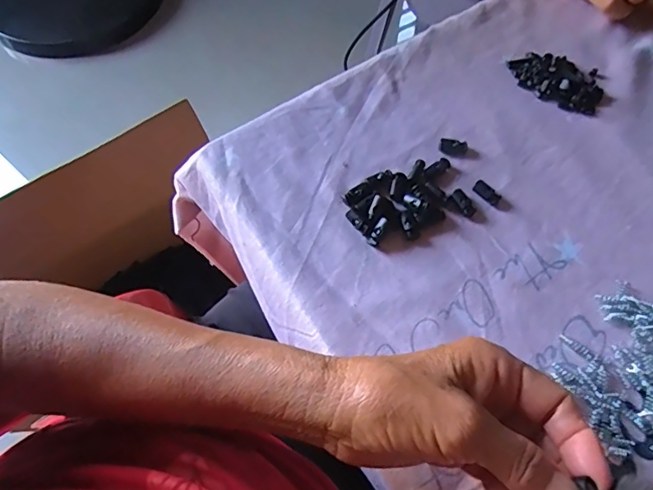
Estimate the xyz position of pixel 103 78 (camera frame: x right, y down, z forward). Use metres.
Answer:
(-0.520, -0.388, 1.168)

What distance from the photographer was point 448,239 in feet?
1.145

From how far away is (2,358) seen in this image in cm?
24.9

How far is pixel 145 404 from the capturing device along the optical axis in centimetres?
25.7

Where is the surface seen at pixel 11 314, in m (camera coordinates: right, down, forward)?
(-0.161, 0.035, 0.255)

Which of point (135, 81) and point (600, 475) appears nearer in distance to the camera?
point (600, 475)

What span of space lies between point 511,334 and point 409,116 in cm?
18.1

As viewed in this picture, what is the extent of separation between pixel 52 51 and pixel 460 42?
99.3cm

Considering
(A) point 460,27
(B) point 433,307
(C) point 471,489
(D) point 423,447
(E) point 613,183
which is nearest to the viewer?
(D) point 423,447

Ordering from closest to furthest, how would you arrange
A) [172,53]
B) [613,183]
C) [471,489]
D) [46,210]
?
1. [471,489]
2. [613,183]
3. [46,210]
4. [172,53]

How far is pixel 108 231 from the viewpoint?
0.678m

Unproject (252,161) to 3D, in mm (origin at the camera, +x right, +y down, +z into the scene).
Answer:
(-55, -62, 370)

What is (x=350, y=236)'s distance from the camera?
1.142ft

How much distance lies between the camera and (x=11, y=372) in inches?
9.80

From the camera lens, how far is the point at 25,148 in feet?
4.166

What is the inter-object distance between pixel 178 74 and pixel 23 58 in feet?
1.138

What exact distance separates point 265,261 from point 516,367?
17.2 cm

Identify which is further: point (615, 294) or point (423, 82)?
point (423, 82)

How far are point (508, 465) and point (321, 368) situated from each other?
3.59 inches

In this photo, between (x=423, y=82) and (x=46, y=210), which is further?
(x=46, y=210)

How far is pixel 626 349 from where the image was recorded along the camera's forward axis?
31.9 centimetres

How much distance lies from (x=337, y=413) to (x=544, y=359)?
16.1 cm

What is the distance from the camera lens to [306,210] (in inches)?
13.94
